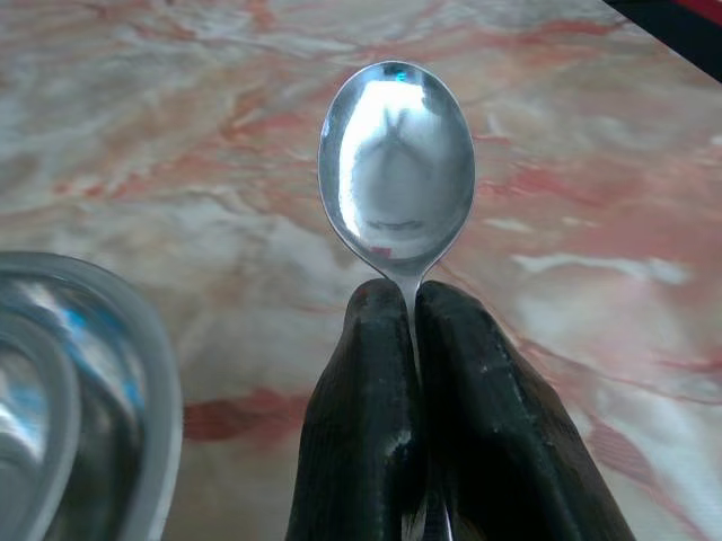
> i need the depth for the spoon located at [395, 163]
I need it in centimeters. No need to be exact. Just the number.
12
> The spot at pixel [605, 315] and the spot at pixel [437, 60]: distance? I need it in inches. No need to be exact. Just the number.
11
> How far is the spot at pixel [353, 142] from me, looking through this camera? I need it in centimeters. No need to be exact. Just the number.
12
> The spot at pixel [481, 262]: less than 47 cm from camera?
Yes
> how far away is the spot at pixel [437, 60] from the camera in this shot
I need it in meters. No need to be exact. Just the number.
0.37
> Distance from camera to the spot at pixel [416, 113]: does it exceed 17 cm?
No
